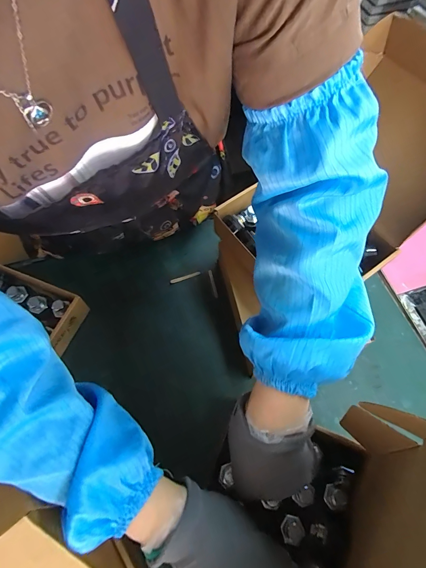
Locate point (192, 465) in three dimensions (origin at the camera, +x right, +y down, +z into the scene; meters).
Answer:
(-0.026, 0.226, 0.378)

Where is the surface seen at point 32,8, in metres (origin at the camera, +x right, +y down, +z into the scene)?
(-0.079, -0.121, 0.133)

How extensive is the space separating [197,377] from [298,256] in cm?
28.4

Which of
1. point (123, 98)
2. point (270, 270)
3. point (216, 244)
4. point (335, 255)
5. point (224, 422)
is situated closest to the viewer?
point (123, 98)

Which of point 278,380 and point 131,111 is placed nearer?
point 131,111

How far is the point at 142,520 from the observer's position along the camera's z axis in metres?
0.257

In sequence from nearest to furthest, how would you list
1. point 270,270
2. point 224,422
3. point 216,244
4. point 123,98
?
point 123,98, point 270,270, point 224,422, point 216,244

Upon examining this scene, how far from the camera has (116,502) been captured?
236 millimetres

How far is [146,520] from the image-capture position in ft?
0.841

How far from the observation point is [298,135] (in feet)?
0.659

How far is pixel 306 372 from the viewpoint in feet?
0.747

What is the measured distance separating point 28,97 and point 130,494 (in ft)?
0.921

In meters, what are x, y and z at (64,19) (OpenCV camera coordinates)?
(-0.070, -0.126, 0.144)

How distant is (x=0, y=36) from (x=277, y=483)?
35.6 centimetres

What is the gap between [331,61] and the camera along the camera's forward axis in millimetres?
178

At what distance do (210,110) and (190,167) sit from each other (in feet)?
0.188

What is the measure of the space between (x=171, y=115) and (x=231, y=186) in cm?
38.7

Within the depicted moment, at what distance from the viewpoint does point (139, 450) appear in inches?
10.03

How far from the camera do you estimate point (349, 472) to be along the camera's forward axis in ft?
1.189

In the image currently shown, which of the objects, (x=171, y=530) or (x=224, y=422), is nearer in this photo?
(x=171, y=530)

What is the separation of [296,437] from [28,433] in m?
0.211

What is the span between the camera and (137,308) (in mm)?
491

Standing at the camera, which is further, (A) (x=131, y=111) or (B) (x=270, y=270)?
(B) (x=270, y=270)
